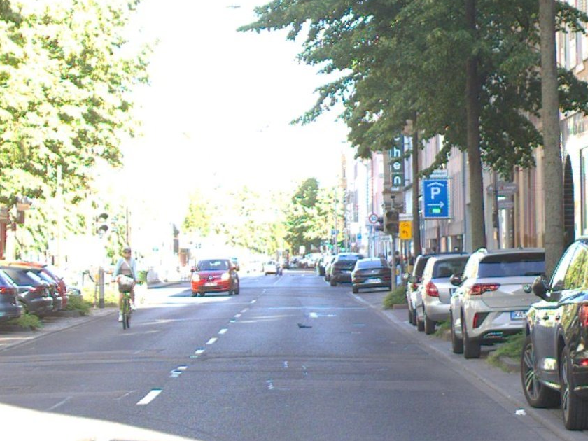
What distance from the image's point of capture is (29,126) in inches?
2041

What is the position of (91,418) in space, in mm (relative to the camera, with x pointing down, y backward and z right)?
(1752, -21381, -1808)

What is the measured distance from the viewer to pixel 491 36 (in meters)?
40.9

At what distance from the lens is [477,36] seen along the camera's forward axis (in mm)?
40284

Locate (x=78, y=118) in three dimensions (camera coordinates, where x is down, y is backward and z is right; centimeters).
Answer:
(-259, -6159, -554)

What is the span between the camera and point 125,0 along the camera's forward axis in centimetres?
6110

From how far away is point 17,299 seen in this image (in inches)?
1953

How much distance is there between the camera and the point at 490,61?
43.0 metres

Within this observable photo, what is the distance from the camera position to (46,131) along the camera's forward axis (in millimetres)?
52107

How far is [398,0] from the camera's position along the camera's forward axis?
142 ft

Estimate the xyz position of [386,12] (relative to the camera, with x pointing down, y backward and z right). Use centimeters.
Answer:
(-355, -4129, 158)

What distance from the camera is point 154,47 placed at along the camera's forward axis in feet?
205
